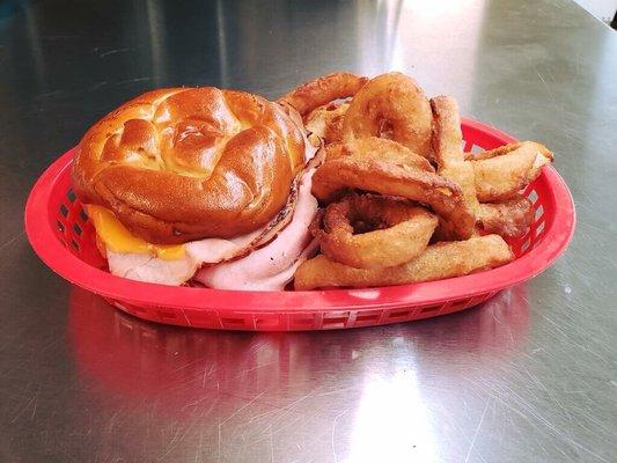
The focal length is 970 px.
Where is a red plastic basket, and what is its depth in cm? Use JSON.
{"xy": [289, 310], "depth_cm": 41.8}
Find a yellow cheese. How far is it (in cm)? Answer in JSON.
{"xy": [126, 239], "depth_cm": 45.4}
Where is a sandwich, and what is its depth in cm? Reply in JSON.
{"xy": [199, 189], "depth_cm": 43.3}
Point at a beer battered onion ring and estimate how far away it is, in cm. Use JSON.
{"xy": [410, 270], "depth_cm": 43.6}
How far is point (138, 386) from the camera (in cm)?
43.5
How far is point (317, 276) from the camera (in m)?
0.44
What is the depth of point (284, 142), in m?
0.47
